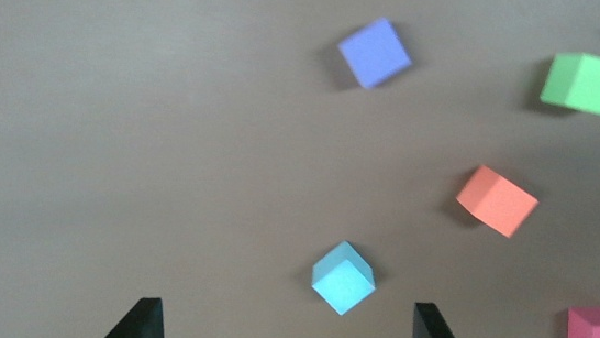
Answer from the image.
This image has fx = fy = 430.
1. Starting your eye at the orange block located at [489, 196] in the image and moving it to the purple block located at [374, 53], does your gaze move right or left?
Left
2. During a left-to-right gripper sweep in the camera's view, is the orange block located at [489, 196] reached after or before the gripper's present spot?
After
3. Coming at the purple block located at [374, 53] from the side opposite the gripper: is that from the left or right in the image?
Right
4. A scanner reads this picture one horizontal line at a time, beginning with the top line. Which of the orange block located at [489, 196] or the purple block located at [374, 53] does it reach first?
The purple block
